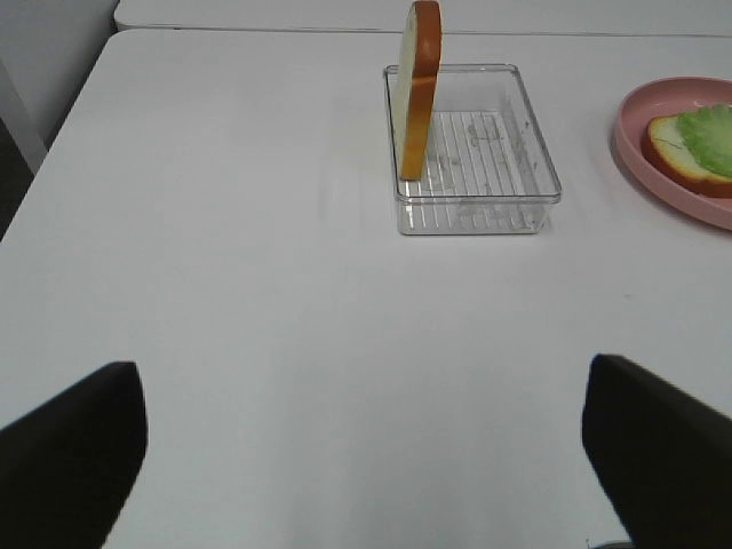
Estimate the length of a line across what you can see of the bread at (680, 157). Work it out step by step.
Actual size ≈ 9.1 cm
Edge pixels: (650, 123), (713, 196)
Size in pixels = √((713 − 650)² + (196 − 123)²) = 96 px
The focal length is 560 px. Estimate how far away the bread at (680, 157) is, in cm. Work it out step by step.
Distance from the camera = focal length × actual size ÷ size in pixels = 560 × 9.1 ÷ 96 = 53.1 cm
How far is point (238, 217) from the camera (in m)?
0.490
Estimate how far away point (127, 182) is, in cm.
51.7
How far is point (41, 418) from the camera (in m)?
0.092
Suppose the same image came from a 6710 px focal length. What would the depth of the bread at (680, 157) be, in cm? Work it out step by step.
Distance from the camera = focal length × actual size ÷ size in pixels = 6710 × 9.1 ÷ 96 = 636.1 cm
